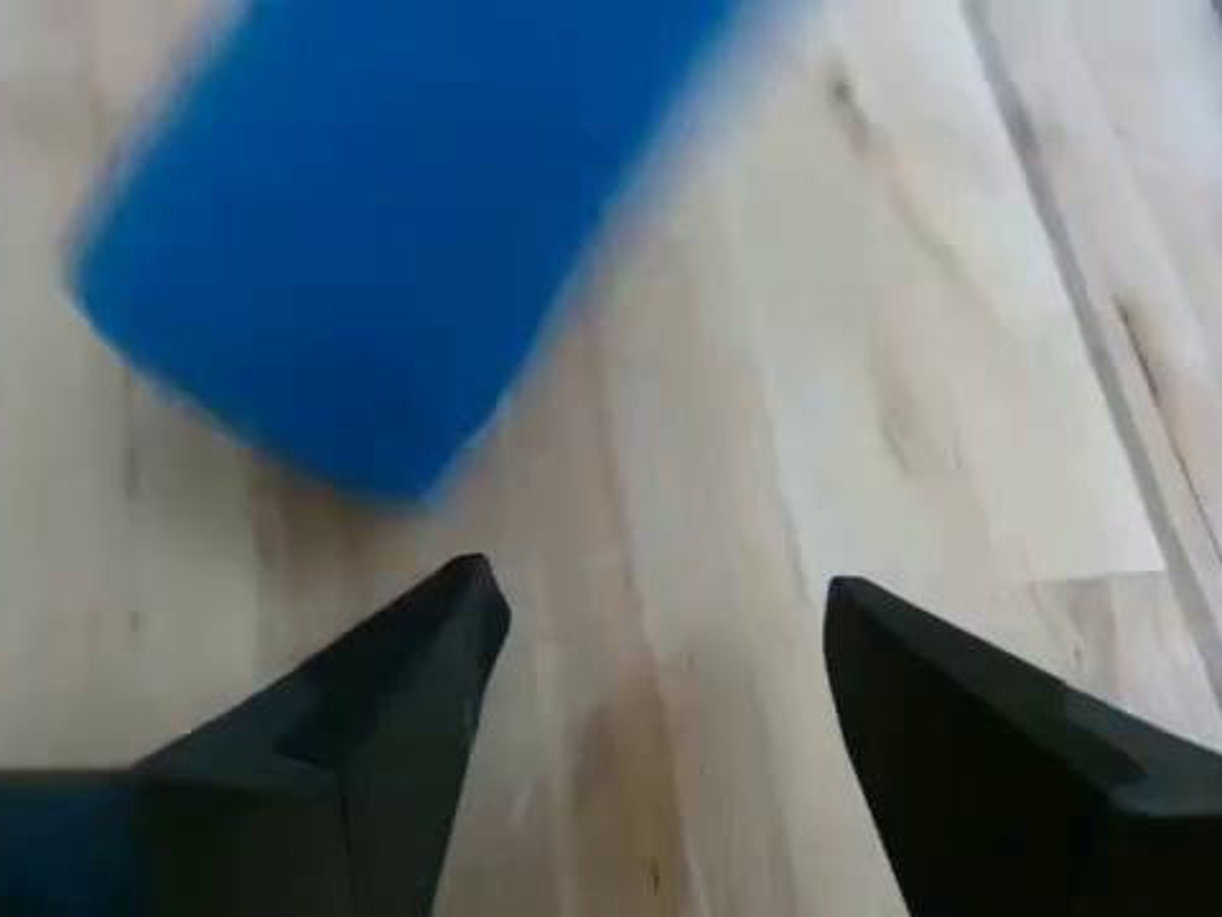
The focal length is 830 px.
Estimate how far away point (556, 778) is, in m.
0.107
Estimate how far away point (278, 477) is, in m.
0.104
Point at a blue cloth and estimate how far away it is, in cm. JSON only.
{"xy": [342, 227], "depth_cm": 8.0}
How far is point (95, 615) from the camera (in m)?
0.091
